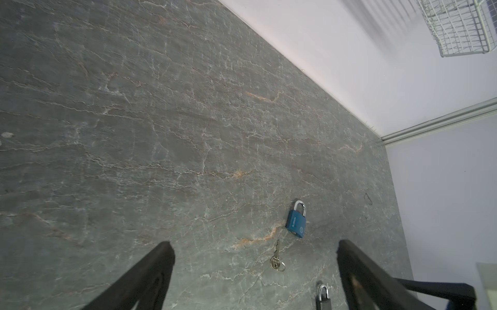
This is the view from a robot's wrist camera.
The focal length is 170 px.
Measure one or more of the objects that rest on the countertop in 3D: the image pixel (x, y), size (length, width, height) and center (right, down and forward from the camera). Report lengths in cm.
1. blue padlock: [296, 224]; [5.4, 3.7, 1.6]; [9.0, 11.5, 33.5] cm

